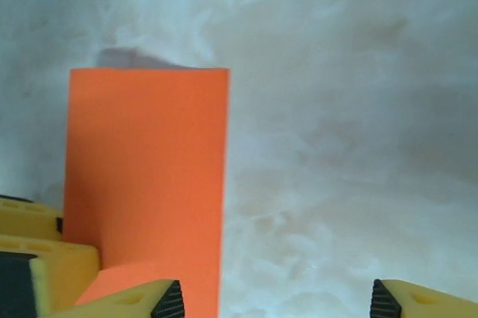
How far do the fingertips need to slide left or right to match up with the bright orange-red paper sheet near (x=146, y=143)?
6.4 cm to the left.
Distance of the bright orange-red paper sheet from the lens?
19.0 cm.
